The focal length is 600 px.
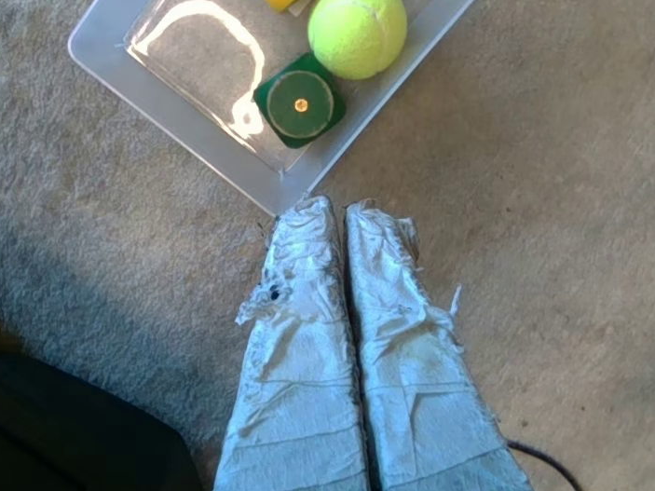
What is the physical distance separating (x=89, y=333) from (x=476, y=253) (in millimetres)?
333

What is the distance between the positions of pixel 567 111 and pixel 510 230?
100mm

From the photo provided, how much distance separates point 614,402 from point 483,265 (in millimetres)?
188

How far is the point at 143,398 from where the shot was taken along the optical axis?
1.724 feet

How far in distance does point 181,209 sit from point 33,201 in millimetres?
119

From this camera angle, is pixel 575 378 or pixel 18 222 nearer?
pixel 18 222

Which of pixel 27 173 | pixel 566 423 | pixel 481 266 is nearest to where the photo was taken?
pixel 27 173

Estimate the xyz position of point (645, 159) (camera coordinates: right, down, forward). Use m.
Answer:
(0.247, -0.067, 0.485)

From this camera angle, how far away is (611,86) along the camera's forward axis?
46.4cm

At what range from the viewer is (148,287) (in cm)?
49.3

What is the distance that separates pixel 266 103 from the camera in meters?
0.404

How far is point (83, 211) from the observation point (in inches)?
18.50

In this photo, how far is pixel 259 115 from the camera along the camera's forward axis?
1.476 feet

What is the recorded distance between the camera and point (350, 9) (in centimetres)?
37.9

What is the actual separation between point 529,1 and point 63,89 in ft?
1.142

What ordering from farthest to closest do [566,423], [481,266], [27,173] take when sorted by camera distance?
[566,423], [481,266], [27,173]

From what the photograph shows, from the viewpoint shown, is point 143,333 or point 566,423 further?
point 566,423

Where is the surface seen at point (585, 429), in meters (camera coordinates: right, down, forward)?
(0.236, 0.169, 0.563)

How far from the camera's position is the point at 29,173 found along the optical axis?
18.02 inches

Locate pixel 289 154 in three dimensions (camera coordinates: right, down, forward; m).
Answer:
(-0.030, -0.069, 0.456)

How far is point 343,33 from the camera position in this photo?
38.4 cm

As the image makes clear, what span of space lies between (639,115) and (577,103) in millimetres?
50

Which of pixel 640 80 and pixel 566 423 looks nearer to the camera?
pixel 640 80
